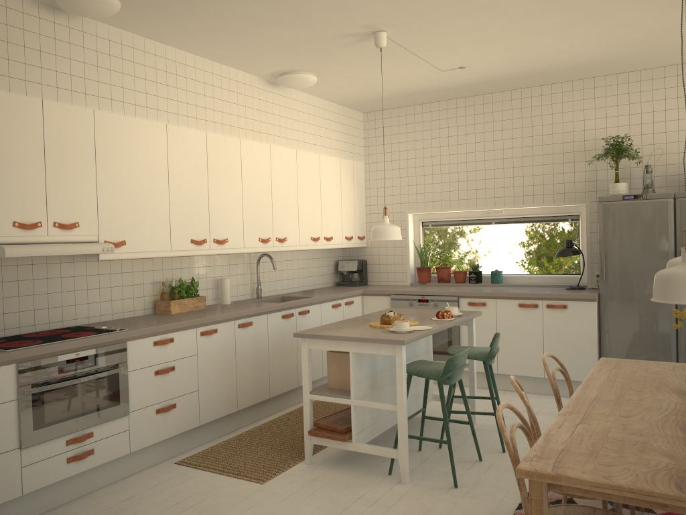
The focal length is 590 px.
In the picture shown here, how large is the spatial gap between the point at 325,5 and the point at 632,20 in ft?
6.99

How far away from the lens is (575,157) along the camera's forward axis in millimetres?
5640

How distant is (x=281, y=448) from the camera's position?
4.14 m

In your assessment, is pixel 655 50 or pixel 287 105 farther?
pixel 287 105

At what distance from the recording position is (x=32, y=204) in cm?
341

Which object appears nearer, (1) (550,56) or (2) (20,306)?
(2) (20,306)

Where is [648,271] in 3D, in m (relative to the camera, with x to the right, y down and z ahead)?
(2.52, 0.15, 4.89)

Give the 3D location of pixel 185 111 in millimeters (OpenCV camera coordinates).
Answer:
(-1177, -1059, 4450)

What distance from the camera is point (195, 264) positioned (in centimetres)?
496

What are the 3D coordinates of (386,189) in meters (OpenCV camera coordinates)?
(0.49, -0.72, 6.68)

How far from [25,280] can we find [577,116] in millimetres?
4842

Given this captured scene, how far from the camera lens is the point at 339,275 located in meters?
6.94

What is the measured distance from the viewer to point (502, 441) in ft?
13.0

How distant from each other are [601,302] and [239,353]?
3079 mm

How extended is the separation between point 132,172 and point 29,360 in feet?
4.66

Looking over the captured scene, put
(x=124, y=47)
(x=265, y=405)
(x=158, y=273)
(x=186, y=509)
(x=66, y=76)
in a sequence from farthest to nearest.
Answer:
(x=265, y=405)
(x=158, y=273)
(x=124, y=47)
(x=66, y=76)
(x=186, y=509)

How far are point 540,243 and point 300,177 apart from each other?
2506 mm

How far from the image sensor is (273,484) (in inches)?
141

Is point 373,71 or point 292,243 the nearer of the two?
point 373,71

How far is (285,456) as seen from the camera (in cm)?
400

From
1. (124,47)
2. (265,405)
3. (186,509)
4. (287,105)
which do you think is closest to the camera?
(186,509)

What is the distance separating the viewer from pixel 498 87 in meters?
5.81

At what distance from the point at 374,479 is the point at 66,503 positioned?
1777 millimetres
